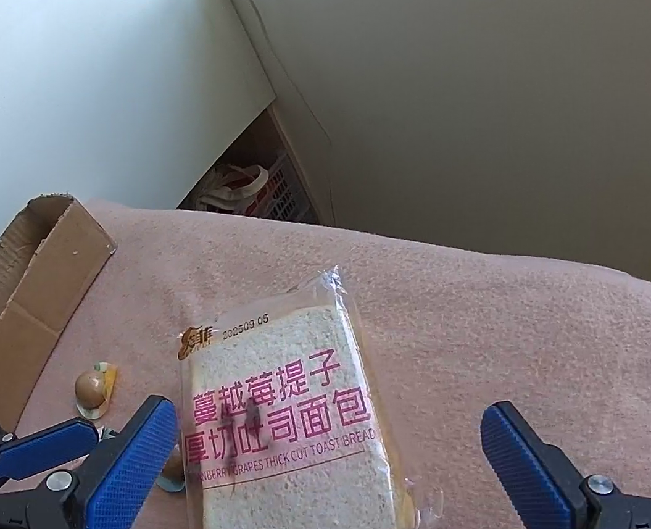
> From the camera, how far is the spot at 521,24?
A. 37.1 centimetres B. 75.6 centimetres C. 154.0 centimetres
A
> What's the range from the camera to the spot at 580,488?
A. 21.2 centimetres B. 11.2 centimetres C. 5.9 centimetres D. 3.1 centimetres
C
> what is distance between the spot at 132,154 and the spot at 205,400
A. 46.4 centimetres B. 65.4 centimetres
A
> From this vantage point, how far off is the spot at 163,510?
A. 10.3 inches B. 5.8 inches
B
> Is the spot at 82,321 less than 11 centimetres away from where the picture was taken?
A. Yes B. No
B
